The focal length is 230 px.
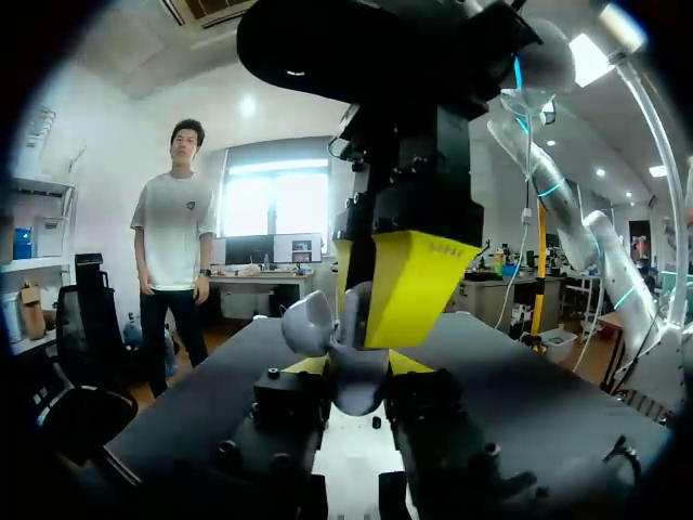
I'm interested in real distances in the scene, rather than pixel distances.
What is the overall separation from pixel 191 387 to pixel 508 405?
47.0 cm

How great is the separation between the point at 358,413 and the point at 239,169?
3.610m

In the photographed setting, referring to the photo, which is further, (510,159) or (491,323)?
(510,159)

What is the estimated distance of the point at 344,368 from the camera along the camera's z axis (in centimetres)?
8.6

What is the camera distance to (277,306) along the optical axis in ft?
7.072

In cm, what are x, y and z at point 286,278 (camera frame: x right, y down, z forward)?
(-66.5, 13.1, 208.3)

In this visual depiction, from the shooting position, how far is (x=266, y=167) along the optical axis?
2878 millimetres

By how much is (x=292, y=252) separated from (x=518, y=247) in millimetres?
3199

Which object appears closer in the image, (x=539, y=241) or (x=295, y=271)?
(x=539, y=241)

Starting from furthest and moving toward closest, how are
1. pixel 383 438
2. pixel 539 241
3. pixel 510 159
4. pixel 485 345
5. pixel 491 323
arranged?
1. pixel 510 159
2. pixel 491 323
3. pixel 539 241
4. pixel 485 345
5. pixel 383 438

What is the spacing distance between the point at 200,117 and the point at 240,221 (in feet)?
5.289

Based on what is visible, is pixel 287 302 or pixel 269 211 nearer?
pixel 287 302

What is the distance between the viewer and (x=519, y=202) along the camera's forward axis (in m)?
2.791

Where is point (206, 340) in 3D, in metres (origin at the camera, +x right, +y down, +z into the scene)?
(-1.695, 0.851, 2.060)

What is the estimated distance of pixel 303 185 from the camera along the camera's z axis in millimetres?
2958

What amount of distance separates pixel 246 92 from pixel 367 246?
2.623 m

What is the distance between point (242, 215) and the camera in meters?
2.933

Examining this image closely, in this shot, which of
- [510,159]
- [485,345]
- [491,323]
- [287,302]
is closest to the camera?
[485,345]

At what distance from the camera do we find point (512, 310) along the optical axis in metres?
1.471

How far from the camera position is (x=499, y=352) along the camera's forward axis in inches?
14.80

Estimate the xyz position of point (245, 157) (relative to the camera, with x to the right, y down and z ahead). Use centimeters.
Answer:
(-167.0, -160.9, 285.0)

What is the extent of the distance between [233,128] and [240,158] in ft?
2.219

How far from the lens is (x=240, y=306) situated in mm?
2824
